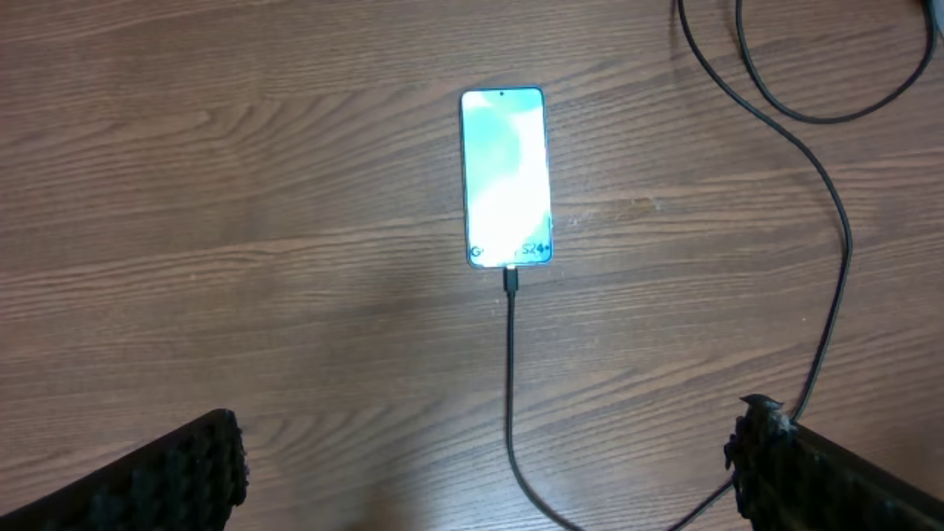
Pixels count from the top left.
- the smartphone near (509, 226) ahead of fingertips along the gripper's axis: 32.8 cm
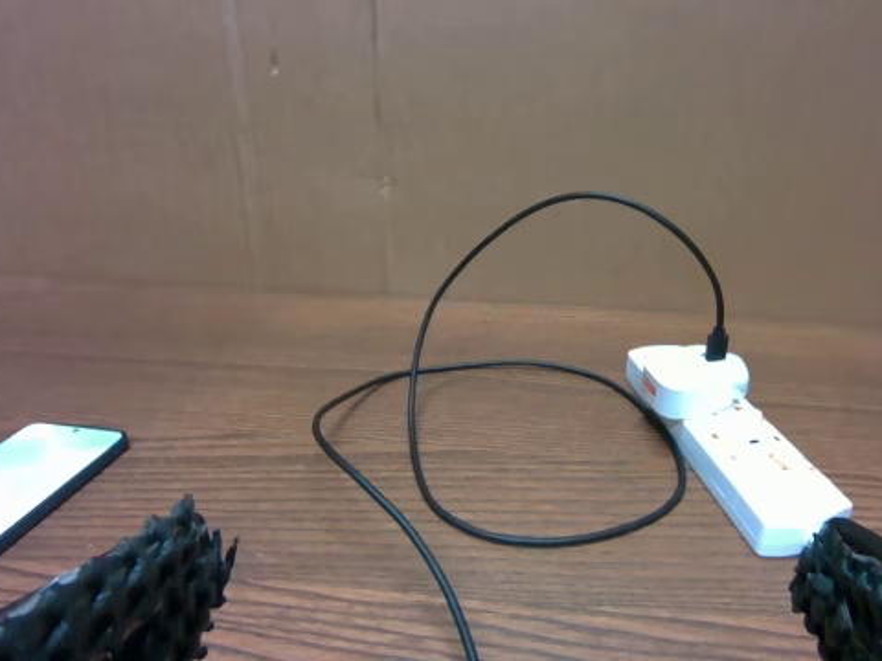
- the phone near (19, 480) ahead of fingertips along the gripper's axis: 20.9 cm
